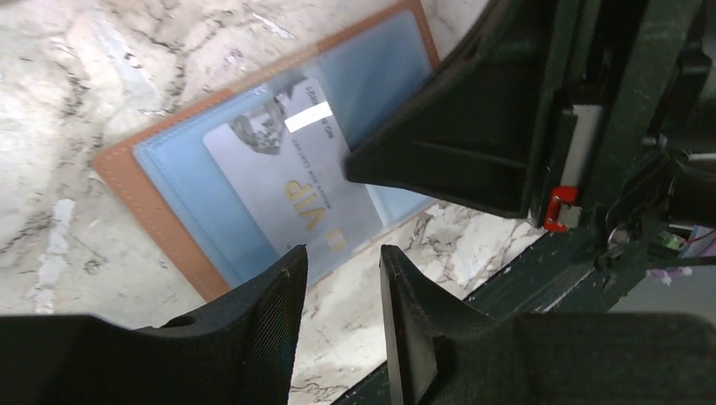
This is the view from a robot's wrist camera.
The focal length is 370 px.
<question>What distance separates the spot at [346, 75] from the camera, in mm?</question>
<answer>168</answer>
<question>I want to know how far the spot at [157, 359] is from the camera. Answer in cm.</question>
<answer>4.4</answer>
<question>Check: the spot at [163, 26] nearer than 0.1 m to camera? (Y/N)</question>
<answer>N</answer>
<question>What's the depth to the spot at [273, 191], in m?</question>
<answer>0.166</answer>
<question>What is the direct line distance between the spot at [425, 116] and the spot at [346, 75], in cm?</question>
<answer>4.8</answer>
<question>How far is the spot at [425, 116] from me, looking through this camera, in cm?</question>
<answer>14.1</answer>
